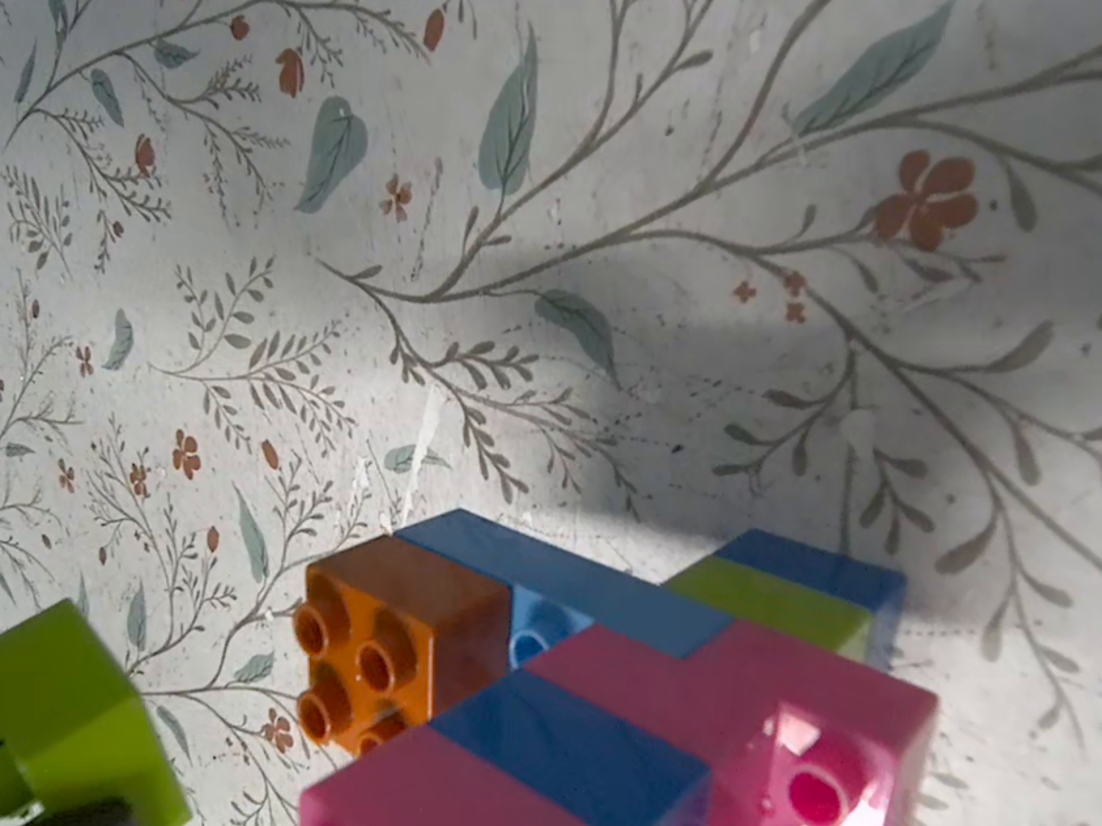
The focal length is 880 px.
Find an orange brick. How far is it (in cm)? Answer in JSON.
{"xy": [399, 626], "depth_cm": 14.1}
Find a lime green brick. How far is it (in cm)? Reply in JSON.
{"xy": [50, 719], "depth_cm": 13.7}
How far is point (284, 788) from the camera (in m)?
0.31
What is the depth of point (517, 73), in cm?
19.5
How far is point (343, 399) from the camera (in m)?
0.25
